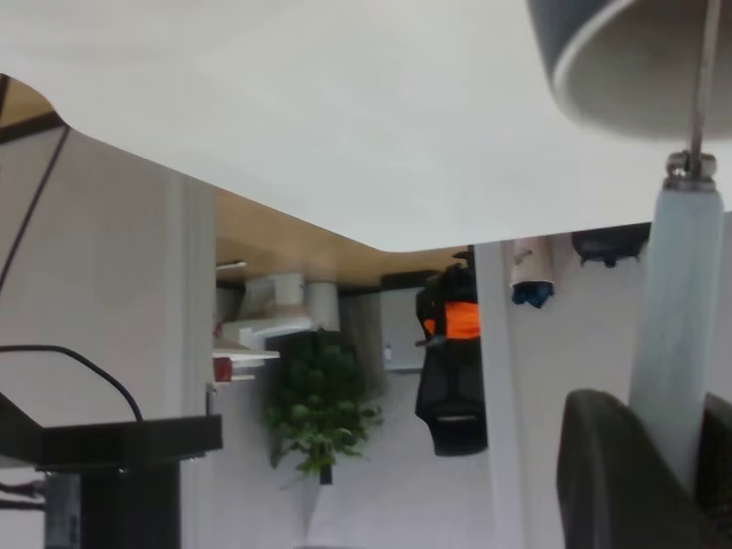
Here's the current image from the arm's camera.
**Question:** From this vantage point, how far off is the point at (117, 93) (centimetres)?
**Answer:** It's 33.1cm away.

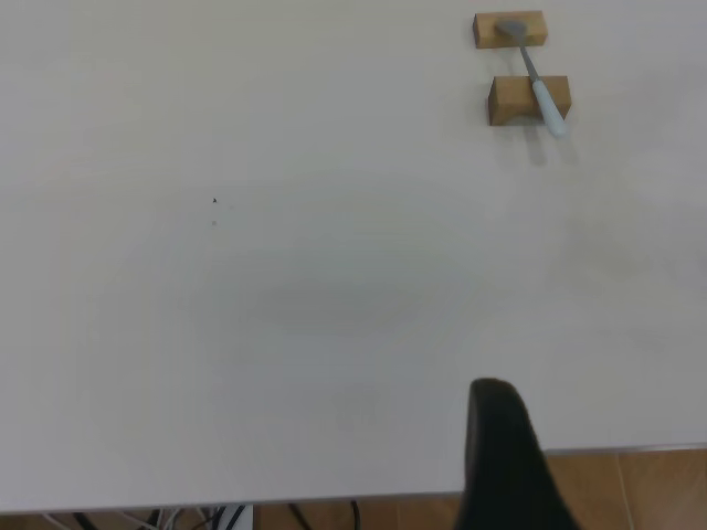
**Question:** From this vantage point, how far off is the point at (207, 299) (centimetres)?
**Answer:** It's 51.3cm away.

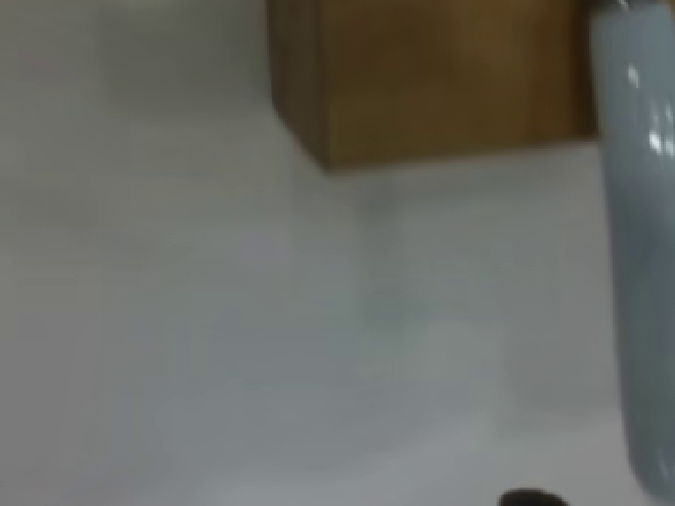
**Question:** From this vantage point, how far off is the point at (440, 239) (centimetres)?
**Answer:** It's 17.5cm away.

